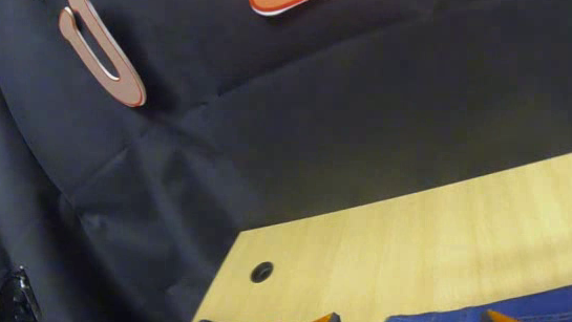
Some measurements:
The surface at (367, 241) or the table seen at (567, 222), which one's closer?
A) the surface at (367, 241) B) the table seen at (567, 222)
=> B
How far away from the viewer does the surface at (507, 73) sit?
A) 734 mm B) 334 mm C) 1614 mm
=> B
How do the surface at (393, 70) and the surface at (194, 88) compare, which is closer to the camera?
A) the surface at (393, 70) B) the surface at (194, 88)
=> A
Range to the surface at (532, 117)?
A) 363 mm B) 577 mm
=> A
